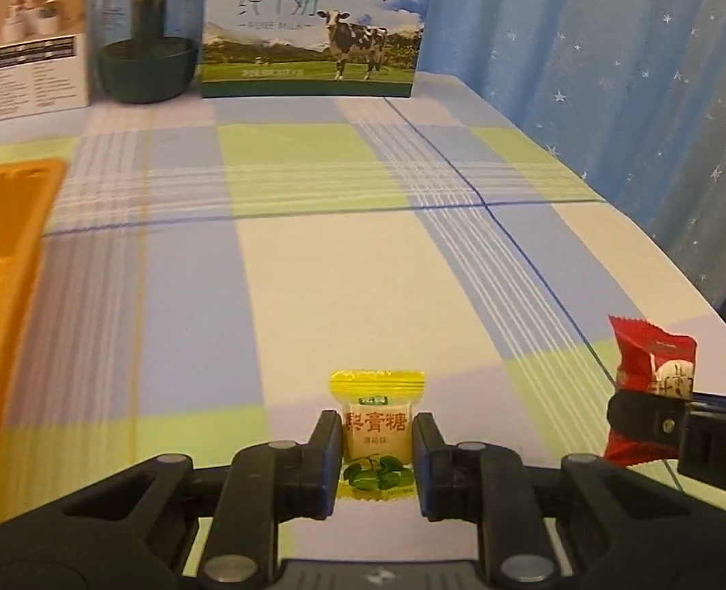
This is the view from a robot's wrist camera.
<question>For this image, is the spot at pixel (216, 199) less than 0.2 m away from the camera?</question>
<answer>no</answer>
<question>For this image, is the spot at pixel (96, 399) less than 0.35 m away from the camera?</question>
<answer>yes</answer>
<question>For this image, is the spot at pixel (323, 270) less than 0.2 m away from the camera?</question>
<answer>no</answer>
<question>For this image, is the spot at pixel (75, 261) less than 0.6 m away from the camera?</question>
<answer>yes</answer>
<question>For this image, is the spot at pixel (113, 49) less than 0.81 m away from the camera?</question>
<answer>yes</answer>
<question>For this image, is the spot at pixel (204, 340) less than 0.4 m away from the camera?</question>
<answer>yes</answer>
